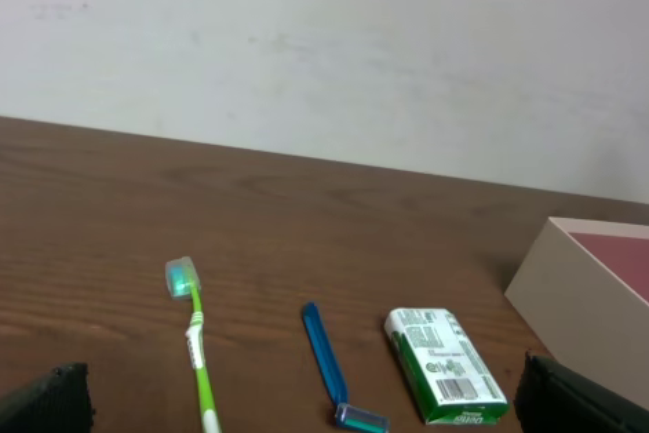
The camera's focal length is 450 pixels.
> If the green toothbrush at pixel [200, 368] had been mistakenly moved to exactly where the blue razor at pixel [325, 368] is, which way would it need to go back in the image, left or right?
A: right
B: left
B
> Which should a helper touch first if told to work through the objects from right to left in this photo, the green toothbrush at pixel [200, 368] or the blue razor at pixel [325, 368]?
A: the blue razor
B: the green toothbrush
A
